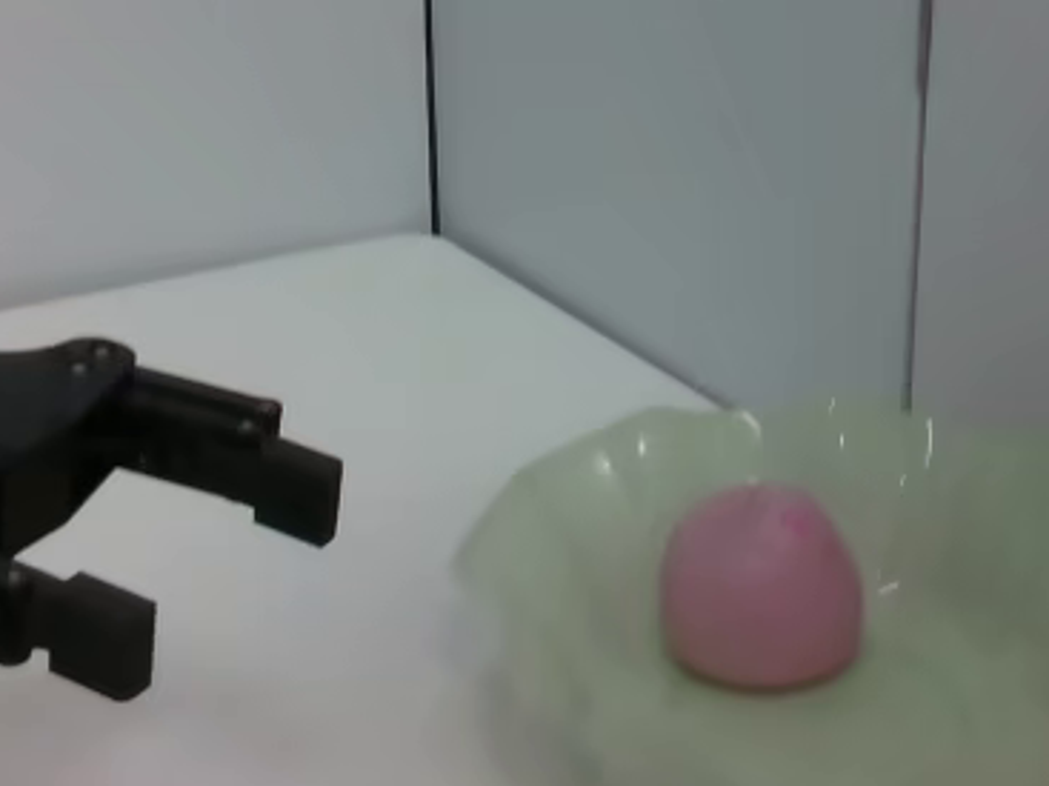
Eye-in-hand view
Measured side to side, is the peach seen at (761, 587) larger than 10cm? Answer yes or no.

No.

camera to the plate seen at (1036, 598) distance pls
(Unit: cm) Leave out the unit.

54.8

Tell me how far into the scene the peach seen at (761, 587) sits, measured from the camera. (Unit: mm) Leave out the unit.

529

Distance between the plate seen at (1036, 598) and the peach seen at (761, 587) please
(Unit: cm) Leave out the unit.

9.0

